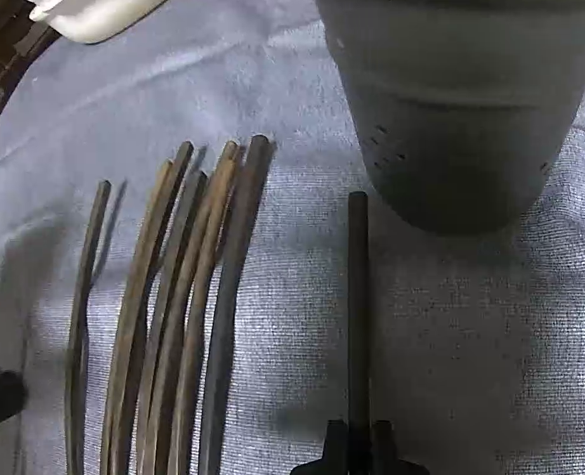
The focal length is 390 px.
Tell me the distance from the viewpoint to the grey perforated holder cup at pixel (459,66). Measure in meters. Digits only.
0.068
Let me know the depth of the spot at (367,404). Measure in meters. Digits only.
0.116
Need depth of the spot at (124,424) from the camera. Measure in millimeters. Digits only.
145
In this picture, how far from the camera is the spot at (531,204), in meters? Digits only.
0.122
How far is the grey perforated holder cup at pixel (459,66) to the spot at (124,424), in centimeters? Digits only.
17.3
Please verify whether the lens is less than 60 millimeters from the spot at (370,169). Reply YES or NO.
NO
